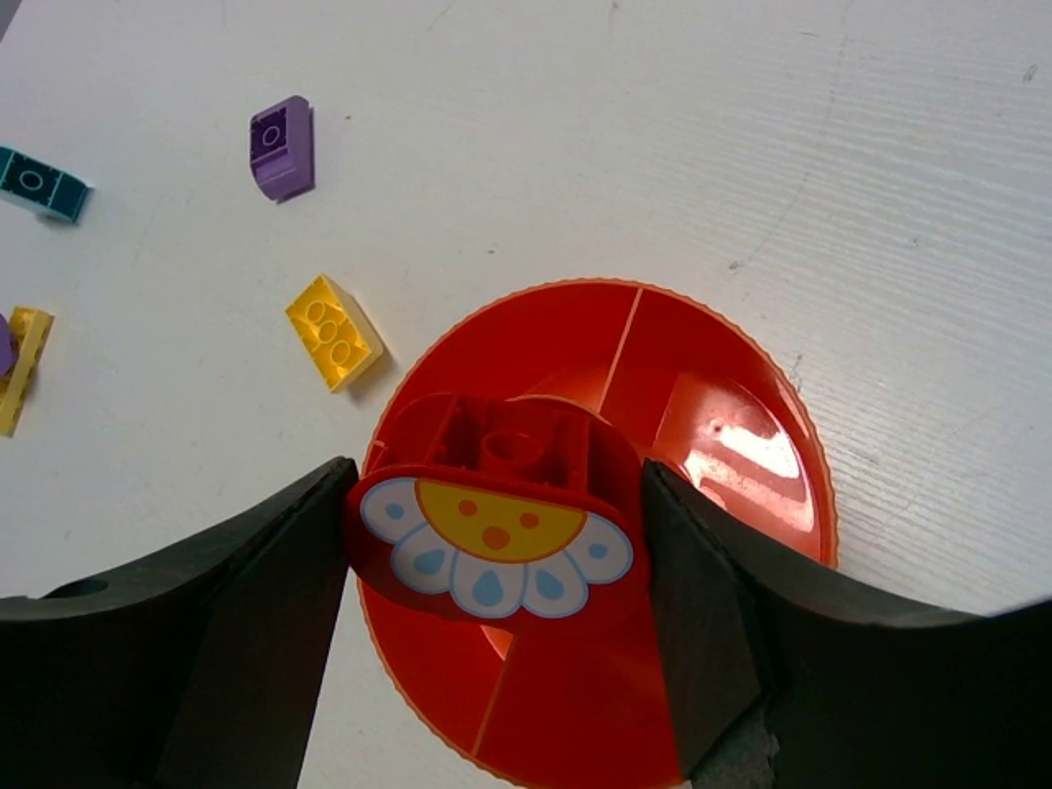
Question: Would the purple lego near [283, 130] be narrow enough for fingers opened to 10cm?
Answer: Yes

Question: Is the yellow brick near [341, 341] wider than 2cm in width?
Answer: Yes

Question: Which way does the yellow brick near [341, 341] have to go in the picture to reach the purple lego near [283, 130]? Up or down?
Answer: Up

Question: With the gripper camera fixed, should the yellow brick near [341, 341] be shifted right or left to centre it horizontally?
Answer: Right

